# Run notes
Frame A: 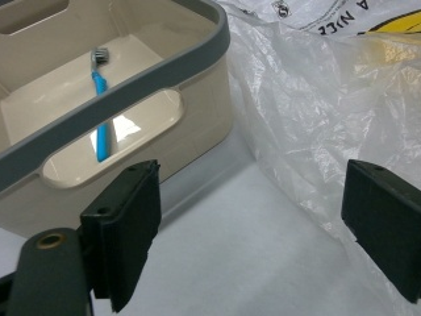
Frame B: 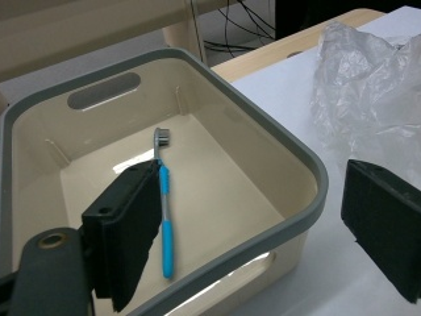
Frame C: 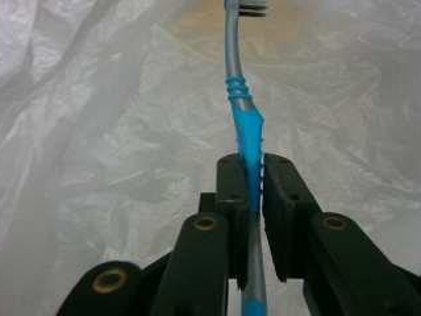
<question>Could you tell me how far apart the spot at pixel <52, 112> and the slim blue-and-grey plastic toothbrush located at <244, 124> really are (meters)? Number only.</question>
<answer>0.160</answer>
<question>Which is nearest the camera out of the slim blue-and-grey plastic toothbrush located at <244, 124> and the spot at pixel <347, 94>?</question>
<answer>slim blue-and-grey plastic toothbrush located at <244, 124></answer>
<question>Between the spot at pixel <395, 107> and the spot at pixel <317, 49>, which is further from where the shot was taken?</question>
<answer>spot at pixel <317, 49></answer>
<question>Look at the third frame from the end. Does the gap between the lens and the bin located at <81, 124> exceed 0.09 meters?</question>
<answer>Yes.</answer>
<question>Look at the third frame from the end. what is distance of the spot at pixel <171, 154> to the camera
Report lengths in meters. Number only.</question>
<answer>0.200</answer>
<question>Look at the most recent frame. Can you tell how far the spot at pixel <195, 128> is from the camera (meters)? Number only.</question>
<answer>0.195</answer>
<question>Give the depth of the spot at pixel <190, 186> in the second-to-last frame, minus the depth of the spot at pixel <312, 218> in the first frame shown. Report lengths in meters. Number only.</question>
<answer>0.115</answer>
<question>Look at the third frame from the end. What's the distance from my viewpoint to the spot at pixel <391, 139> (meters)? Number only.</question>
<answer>0.198</answer>
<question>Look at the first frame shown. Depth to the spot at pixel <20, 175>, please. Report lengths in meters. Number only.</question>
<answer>0.143</answer>
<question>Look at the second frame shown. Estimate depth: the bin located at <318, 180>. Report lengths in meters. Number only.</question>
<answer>0.168</answer>
